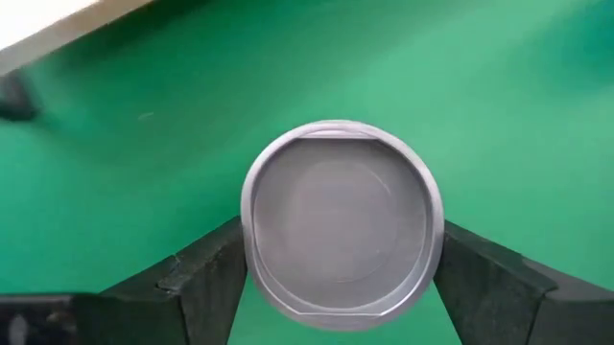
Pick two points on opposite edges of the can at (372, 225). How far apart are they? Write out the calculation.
True size ≈ 6.1 cm
Endpoints: (242, 225), (443, 225)
Size in pixels = 443 − 242 = 201 px
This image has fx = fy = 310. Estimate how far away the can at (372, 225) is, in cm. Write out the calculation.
Distance from the camera = focal length × true size / size in pixels = 310 × 6.1 / 201 = 9.4 cm
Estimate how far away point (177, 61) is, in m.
0.160
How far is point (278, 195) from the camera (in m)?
0.100
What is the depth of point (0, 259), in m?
0.148
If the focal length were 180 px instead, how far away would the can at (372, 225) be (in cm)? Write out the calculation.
Distance from the camera = focal length × true size / size in pixels = 180 × 6.1 / 201 = 5.5 cm
